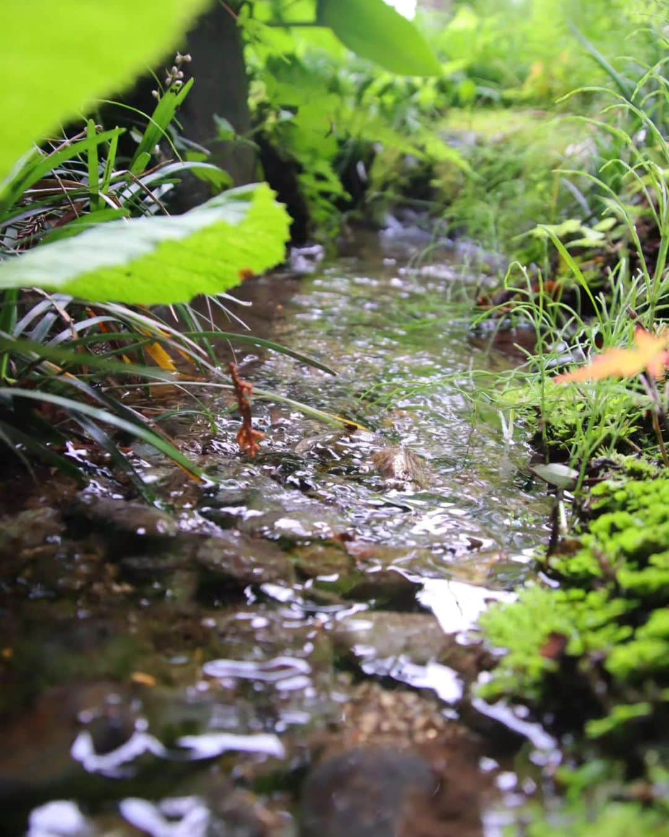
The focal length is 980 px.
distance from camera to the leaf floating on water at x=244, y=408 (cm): 76.0
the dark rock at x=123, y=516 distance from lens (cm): 72.8
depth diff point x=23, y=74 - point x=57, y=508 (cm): -20.3
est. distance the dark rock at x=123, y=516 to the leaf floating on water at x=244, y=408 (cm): 12.3
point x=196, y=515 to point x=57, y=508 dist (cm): 10.3
